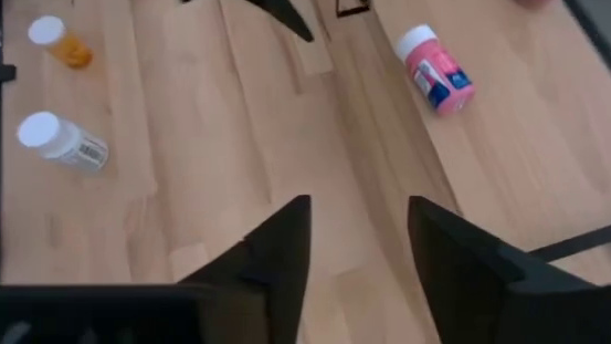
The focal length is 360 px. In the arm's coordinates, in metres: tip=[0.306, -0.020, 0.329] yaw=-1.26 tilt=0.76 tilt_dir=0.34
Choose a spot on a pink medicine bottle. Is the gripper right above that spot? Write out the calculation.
Pink medicine bottle: at (441, 80)
Spot straight below the gripper: (348, 275)
Offset right in the image ≈ 0.080 m
Offset up in the image ≈ 0.148 m
Image right, in the arm's axes = (cos(yaw), sin(yaw)) = (cos(-1.26), sin(-1.26)) = (0.306, -0.952)
Image up, in the arm's axes = (-sin(yaw), cos(yaw)) = (0.952, 0.306)
Move = offset right × image right + offset up × image up = 0.080 × (0.306, -0.952) + 0.148 × (0.952, 0.306) = (0.165, -0.031) m
Goal = tip + move = (0.306, -0.020) + (0.165, -0.031) = (0.471, -0.051) m
Distance to move = √(0.165² + (-0.031)²) = 0.168 m
Lined up (within 0.02 m)? 0.168 ≥ 0.02, so no
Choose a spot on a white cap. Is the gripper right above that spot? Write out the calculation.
White cap: at (419, 34)
Spot straight below the gripper: (348, 275)
Offset right in the image ≈ 0.065 m
Offset up in the image ≈ 0.193 m
Image right, in the arm's axes = (cos(yaw), sin(yaw)) = (cos(-1.26), sin(-1.26)) = (0.306, -0.952)
Image up, in the arm's axes = (-sin(yaw), cos(yaw)) = (0.952, 0.306)
Move = offset right × image right + offset up × image up = 0.065 × (0.306, -0.952) + 0.193 × (0.952, 0.306) = (0.204, -0.003) m
Goal = tip + move = (0.306, -0.020) + (0.204, -0.003) = (0.510, -0.023) m
Distance to move = √(0.204² + (-0.003)²) = 0.204 m
Lined up (within 0.02 m)? 0.204 ≥ 0.02, so no
